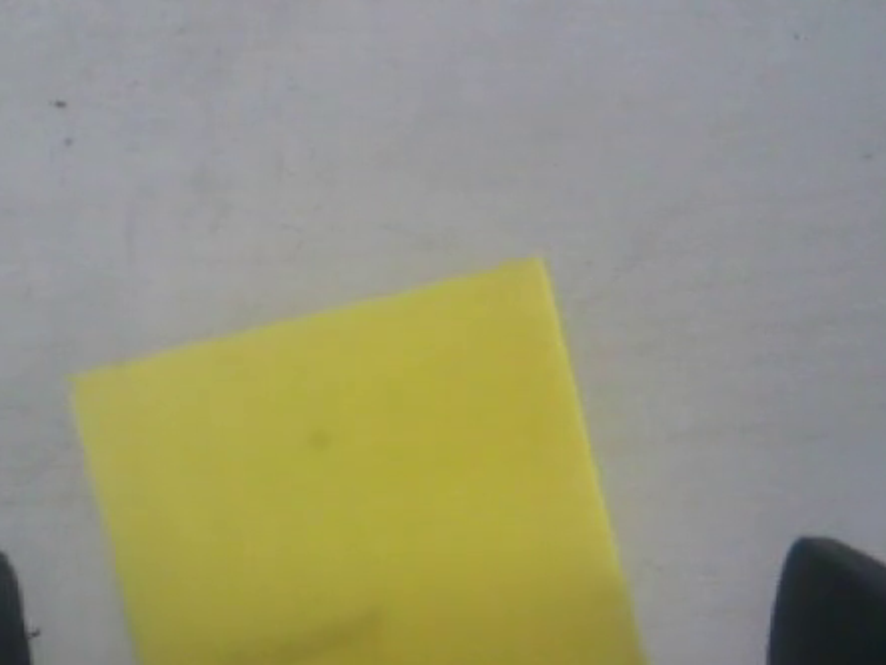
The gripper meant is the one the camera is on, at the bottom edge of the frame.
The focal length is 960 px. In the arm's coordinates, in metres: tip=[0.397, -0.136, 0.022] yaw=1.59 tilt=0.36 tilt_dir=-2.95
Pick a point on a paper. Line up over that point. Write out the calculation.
Paper: at (378, 602)
Spot straight below the gripper: (386, 659)
Error right in the picture ≈ -0.001 m
Error up in the picture ≈ 0.009 m
Picture right, in the arm's axes = (cos(yaw), sin(yaw)) = (cos(1.59), sin(1.59)) = (-0.019, 1.000)
Picture up, in the arm's axes = (-sin(yaw), cos(yaw)) = (-1.000, -0.019)
Move = error right × picture right + error up × picture up = -0.001 × (-0.019, 1.000) + 0.009 × (-1.000, -0.019) = (-0.009, -0.001) m
New position = tip + move = (0.397, -0.136) + (-0.009, -0.001) = (0.388, -0.137) m
Length of the move = √((-0.009)² + (-0.001)²) = 0.009 m
Lined up to begin with (within 0.02 m)? 0.009 < 0.02, so yes
